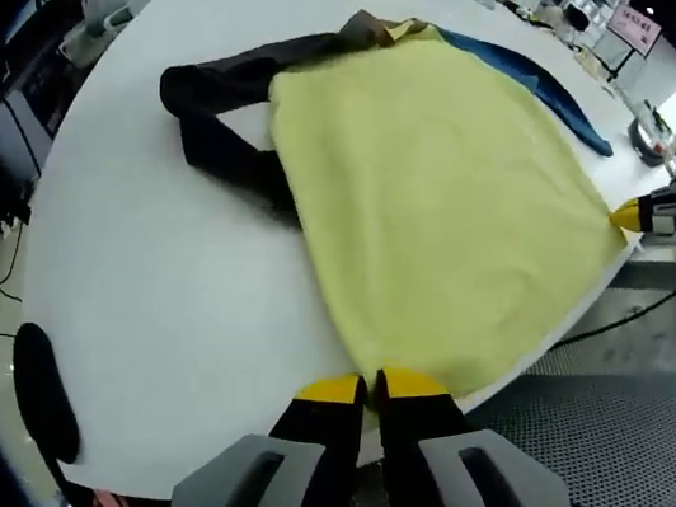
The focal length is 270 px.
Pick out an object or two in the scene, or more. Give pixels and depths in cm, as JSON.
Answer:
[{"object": "tabletop", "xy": [170, 277], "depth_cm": 13.5}, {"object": "garment", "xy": [437, 201], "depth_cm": 16.9}]

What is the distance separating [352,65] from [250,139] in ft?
0.431

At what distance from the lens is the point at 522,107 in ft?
0.804

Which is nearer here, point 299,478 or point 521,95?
point 299,478

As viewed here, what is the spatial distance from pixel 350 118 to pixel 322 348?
0.521 ft

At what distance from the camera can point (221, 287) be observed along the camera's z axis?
0.138 m

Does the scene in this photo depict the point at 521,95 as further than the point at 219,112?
Yes

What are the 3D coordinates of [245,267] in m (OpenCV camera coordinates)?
(-0.051, 0.008, 0.143)

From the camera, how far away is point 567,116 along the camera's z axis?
0.271m

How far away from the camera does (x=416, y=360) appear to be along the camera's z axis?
0.413 feet

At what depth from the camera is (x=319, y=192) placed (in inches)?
6.14

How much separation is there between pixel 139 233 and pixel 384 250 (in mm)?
157

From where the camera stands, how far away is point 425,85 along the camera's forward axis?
0.718 ft

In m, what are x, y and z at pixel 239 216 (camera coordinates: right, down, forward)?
(-0.059, -0.022, 0.153)

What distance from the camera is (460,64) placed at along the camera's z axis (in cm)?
25.6

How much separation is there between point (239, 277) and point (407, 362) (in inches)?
3.90

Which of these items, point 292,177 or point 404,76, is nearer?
point 292,177

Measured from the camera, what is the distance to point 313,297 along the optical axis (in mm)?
142
